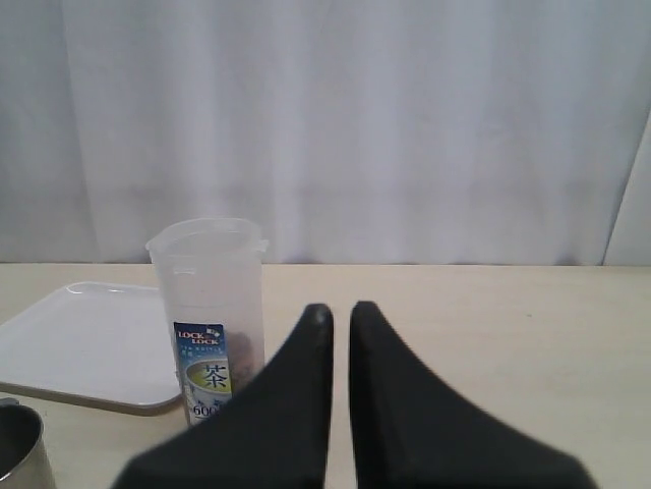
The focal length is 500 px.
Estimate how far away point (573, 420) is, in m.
0.43
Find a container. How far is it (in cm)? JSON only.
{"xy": [206, 262], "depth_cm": 34.4}
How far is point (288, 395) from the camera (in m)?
0.07
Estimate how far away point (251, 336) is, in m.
0.39
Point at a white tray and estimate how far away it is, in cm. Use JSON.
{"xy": [94, 341], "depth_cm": 56.2}
